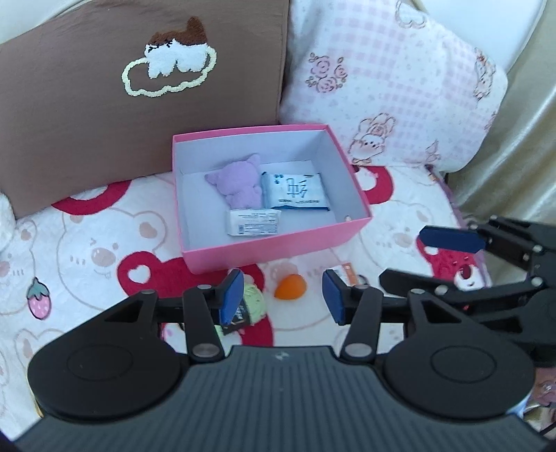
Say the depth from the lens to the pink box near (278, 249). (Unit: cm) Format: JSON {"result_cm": 38.5}
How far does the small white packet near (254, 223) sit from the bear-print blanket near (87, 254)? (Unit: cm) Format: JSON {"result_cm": 31.1}
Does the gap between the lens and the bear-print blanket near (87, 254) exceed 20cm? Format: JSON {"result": true}
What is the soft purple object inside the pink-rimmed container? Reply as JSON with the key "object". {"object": "plush toy"}
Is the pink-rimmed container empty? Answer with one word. No
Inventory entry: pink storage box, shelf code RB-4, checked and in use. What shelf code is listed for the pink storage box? The shelf code listed for the pink storage box is RB-4.
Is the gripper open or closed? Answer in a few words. It is open.
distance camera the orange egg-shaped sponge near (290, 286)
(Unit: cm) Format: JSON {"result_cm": 39.3}
